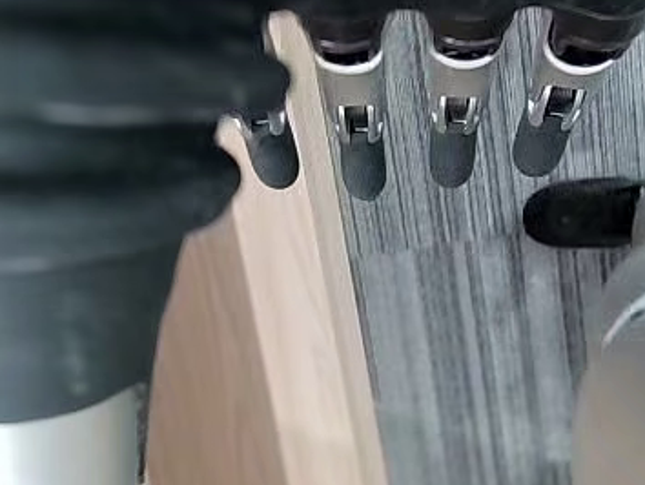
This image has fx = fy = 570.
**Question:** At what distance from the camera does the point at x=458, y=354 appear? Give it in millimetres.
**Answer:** 639 mm

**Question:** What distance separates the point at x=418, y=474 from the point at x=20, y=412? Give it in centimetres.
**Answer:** 68.7 cm

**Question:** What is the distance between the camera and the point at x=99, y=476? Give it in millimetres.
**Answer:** 64 mm

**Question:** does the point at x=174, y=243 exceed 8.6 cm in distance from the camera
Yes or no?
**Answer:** no

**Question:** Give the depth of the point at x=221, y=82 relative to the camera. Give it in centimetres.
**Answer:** 5.7 cm

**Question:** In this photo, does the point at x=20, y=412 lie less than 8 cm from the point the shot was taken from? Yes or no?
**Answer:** yes

